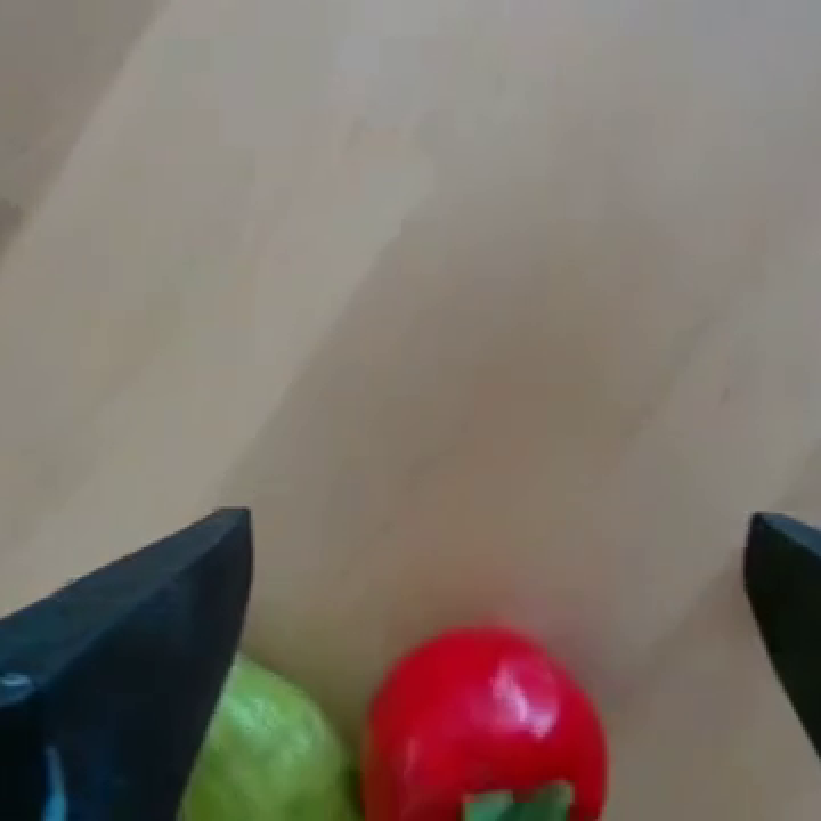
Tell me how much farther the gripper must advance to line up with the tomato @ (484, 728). Approx. 2.2 in.
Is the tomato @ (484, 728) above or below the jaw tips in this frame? Below.
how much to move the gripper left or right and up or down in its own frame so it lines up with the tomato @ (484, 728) Right 0.4 in / down 3.3 in.
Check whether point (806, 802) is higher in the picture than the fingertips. No.
